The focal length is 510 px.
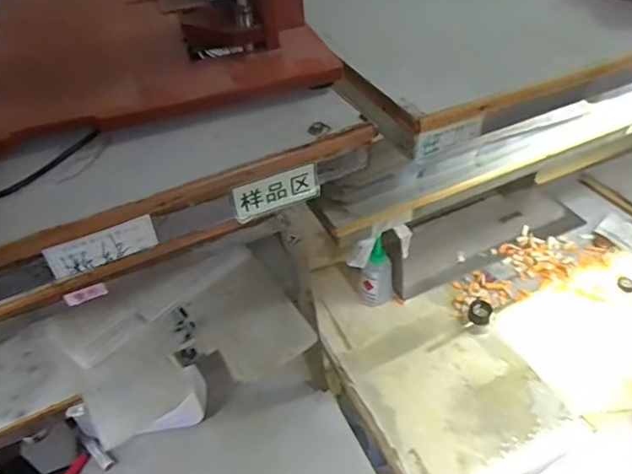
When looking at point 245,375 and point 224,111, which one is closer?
point 224,111

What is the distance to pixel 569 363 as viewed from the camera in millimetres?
897

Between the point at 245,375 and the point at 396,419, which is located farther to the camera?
the point at 396,419

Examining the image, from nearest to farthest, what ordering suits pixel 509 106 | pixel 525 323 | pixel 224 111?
pixel 224 111, pixel 509 106, pixel 525 323

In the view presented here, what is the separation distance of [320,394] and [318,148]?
607mm

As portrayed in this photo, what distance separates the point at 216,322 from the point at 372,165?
0.911 feet

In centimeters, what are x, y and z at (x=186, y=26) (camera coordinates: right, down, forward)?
(-9.9, -16.0, 38.5)

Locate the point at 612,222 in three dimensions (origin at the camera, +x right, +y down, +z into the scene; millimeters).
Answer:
(645, -32, 1104)

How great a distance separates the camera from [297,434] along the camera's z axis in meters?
0.83

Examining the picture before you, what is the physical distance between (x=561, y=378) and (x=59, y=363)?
0.78 m

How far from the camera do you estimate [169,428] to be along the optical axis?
0.81 metres

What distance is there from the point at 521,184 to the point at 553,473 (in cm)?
69.4

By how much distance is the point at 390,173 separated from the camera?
633 millimetres

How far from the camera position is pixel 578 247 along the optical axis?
1064mm

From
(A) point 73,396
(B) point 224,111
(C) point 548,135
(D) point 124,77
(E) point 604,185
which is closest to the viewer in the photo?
(B) point 224,111

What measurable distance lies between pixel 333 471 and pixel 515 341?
0.39 metres

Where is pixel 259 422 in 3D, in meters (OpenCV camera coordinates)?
(-0.092, 0.302, 0.839)

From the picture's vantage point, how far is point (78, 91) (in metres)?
0.42

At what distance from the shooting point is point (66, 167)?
31.5 centimetres

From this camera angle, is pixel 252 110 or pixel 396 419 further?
pixel 396 419

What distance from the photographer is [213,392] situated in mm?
842

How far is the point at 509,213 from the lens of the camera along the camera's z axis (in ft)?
3.78

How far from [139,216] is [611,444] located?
794 millimetres
